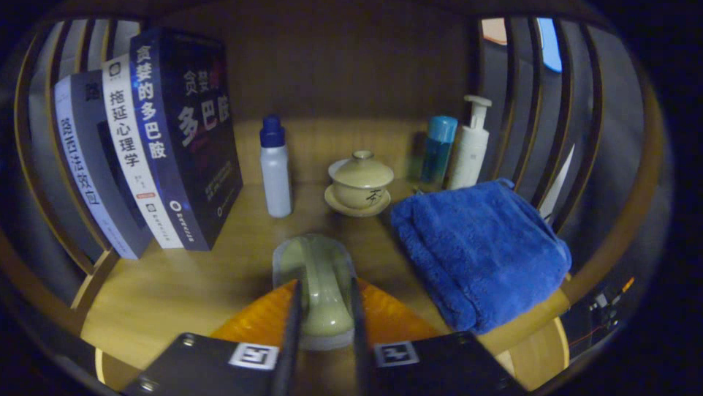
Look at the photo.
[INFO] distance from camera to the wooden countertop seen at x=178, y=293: 163 mm
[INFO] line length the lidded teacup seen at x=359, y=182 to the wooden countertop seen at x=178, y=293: 236 mm
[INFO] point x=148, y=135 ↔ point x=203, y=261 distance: 154 mm
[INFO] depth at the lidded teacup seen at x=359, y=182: 271 mm
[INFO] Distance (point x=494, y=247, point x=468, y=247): 27 mm
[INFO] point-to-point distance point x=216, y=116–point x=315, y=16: 212 mm
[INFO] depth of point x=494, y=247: 176 mm
